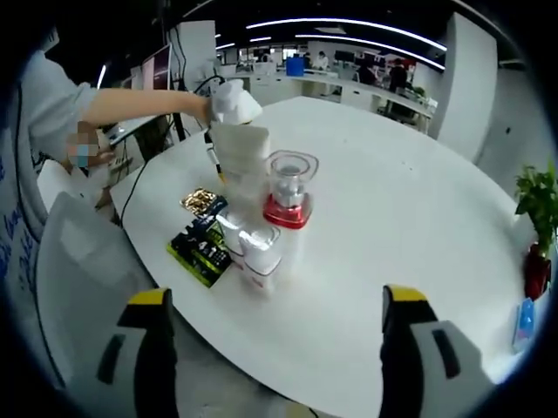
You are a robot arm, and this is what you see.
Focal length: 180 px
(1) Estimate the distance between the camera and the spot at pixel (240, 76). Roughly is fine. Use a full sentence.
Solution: The estimated depth of the spot at pixel (240, 76) from the camera is 247 centimetres.
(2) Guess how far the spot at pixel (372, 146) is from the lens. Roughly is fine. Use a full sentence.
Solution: The depth at the spot at pixel (372, 146) is 51 centimetres.
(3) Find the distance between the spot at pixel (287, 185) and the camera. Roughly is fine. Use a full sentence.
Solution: The distance between the lens and the spot at pixel (287, 185) is 13 centimetres.
